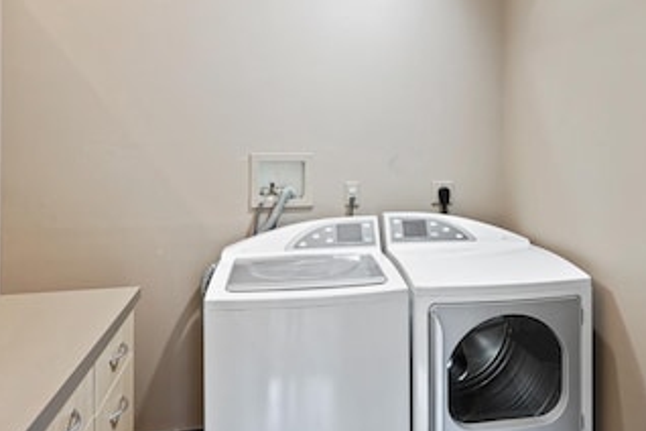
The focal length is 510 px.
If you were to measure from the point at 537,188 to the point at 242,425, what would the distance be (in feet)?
4.96

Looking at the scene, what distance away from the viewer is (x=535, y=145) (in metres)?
2.18

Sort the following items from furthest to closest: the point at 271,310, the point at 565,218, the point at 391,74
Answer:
the point at 391,74, the point at 565,218, the point at 271,310

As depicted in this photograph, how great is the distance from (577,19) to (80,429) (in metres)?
2.03

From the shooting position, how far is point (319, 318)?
1.63m

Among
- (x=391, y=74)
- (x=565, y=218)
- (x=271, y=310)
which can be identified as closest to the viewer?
(x=271, y=310)

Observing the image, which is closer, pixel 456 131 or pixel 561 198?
pixel 561 198

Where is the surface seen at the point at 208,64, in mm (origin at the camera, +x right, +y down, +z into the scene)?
(-489, -681, 2250)

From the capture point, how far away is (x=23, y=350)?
129 centimetres

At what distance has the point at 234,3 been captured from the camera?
2.22 m

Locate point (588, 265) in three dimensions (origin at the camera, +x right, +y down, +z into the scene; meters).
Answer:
(1.02, 0.18, 1.87)

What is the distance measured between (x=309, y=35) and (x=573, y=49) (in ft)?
3.76

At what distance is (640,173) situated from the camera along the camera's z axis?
1555 mm

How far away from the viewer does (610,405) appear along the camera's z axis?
5.93ft

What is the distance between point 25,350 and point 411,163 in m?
1.67

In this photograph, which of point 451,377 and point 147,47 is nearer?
point 451,377

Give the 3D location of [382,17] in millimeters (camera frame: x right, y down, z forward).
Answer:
(296, -956, 2317)

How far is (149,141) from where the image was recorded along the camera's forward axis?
227cm

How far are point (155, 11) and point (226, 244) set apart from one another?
1.06 metres

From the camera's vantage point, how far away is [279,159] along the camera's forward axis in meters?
2.33

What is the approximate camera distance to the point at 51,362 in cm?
122

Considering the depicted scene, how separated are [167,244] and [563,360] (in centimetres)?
166
